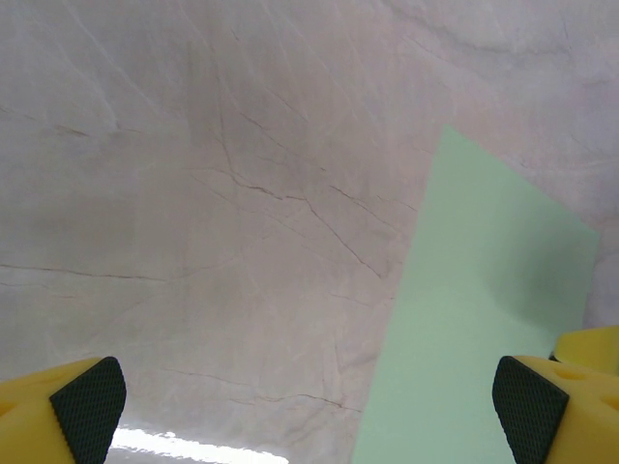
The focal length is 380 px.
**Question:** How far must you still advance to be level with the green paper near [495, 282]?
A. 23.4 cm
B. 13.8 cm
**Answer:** B

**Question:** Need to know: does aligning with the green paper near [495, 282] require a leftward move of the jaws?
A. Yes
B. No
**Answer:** B

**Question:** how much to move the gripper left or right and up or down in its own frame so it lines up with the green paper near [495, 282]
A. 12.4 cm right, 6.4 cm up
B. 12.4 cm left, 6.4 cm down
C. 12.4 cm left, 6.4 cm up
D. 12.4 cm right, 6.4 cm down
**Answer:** D

